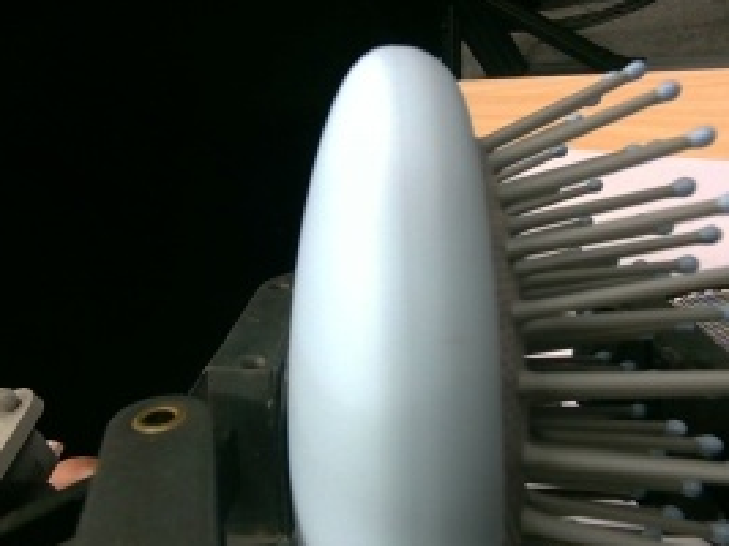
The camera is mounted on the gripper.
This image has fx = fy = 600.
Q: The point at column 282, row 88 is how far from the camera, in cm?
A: The camera is 122.2 centimeters from the point at column 282, row 88.
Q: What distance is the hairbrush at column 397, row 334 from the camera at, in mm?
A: Maybe 60 millimeters.
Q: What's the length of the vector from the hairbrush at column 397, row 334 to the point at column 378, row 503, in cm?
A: approx 1.7 centimeters
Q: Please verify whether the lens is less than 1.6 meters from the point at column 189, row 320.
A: yes
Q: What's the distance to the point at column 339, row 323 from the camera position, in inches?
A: Maybe 2.5 inches.
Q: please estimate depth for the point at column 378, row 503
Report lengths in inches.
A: Roughly 2.3 inches from the viewpoint.
